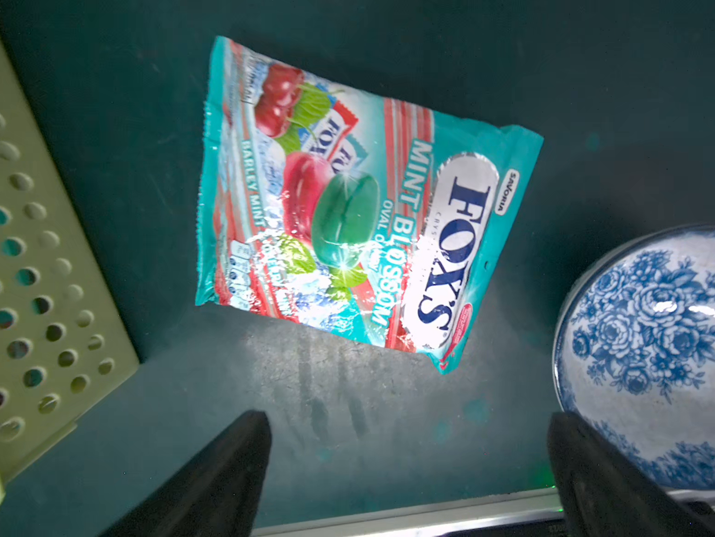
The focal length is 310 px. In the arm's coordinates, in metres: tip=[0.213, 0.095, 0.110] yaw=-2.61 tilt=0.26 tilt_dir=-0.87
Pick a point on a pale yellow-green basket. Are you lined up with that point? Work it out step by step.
Pale yellow-green basket: at (42, 349)
Where the gripper would land: (410, 319)
Error right in the picture ≈ -0.186 m
Error up in the picture ≈ -0.008 m
Picture right, in the arm's axes = (cos(yaw), sin(yaw)) = (cos(-2.61), sin(-2.61)) = (-0.862, -0.507)
Picture up, in the arm's axes = (-sin(yaw), cos(yaw)) = (0.507, -0.862)
Move = error right · picture right + error up · picture up = -0.186 · (-0.862, -0.507) + (-0.008) · (0.507, -0.862) = (0.156, 0.101) m
Goal = tip + move = (0.213, 0.095) + (0.156, 0.101) = (0.369, 0.196) m
Length of the move = √(0.156² + 0.101²) = 0.186 m
Lined up (within 0.02 m)? 0.186 ≥ 0.02, so no
